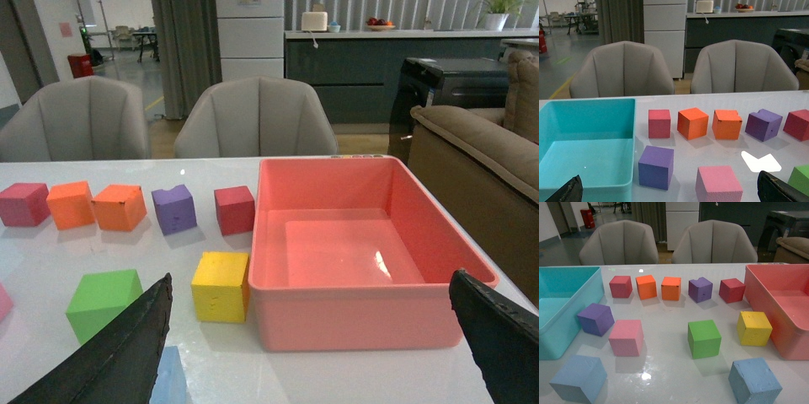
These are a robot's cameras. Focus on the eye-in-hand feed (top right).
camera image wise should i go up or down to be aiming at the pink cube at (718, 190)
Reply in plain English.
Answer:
In the wrist camera frame, the gripper points at the pink cube at (718, 190) by going down.
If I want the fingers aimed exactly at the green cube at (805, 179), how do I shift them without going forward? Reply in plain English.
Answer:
Along its own axes, the gripper should go toward the green cube at (805, 179) by 10.4 inches to the right and 7.3 inches down.
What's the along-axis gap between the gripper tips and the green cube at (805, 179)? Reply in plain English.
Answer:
Projected onto the approach axis, the distance from the fingertips to the green cube at (805, 179) comes to 7.5 inches.
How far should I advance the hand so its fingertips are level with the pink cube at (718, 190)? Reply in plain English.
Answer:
The approach-axis offset between the TCP and the pink cube at (718, 190) is 6.6 inches.
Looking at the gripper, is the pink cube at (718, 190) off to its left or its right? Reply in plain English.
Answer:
The pink cube at (718, 190) lies to the gripper's right.
